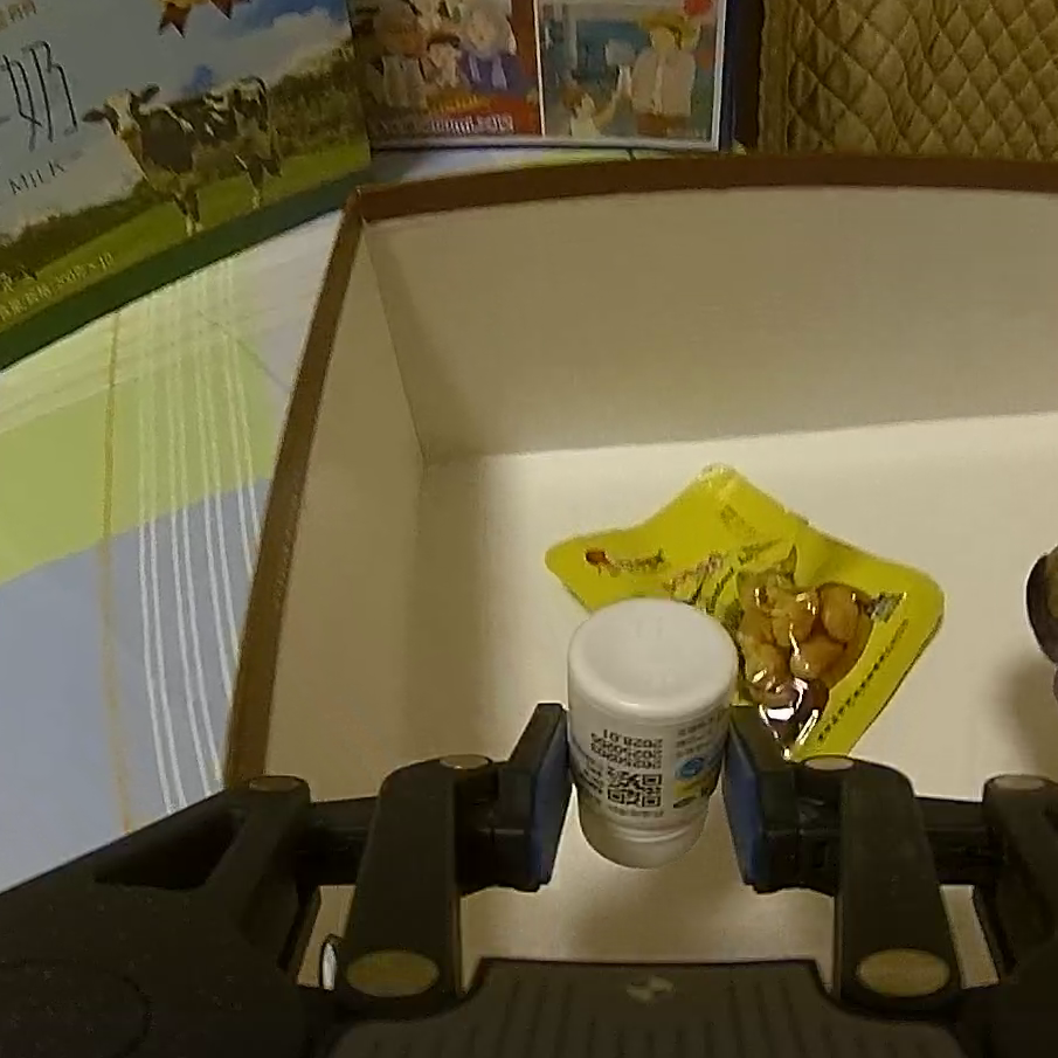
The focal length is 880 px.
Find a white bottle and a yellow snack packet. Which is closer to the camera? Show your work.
White bottle: at (648, 723), depth ≈ 12.4 cm
Yellow snack packet: at (768, 615), depth ≈ 25.6 cm
Depths: 12.4 < 25.6
Closer to the camera: white bottle
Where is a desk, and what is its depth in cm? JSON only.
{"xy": [30, 587], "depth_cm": 27.6}
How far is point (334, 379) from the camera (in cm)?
19.9
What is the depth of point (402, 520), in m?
0.269
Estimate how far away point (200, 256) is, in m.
0.395
